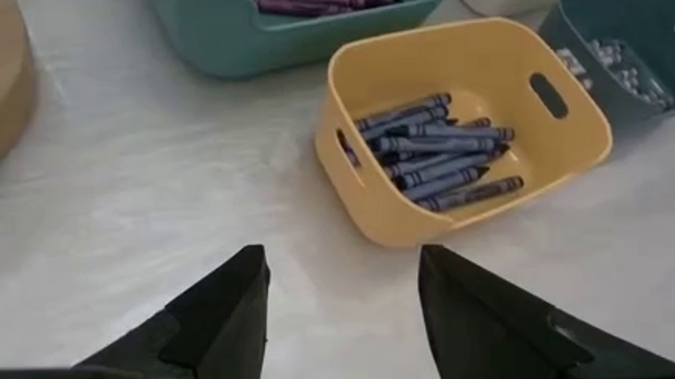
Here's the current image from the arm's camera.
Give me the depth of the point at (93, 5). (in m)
around 0.290 meters
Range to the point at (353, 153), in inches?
around 10.1 inches
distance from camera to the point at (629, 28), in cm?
around 43.9 centimeters
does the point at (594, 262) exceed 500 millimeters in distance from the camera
no
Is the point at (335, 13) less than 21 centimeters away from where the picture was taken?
no
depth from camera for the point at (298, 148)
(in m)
around 0.295 meters
